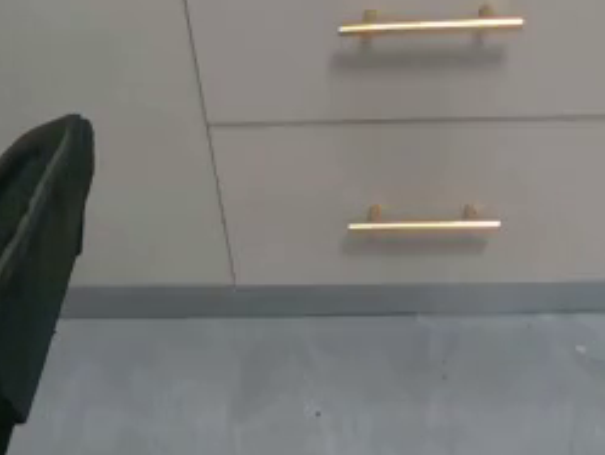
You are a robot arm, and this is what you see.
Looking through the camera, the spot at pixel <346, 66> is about 67.4 centimetres away.
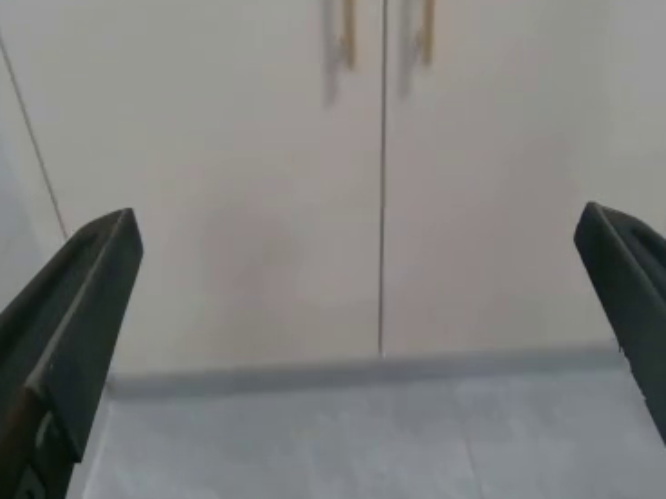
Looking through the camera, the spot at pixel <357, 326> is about 85.4 centimetres away.
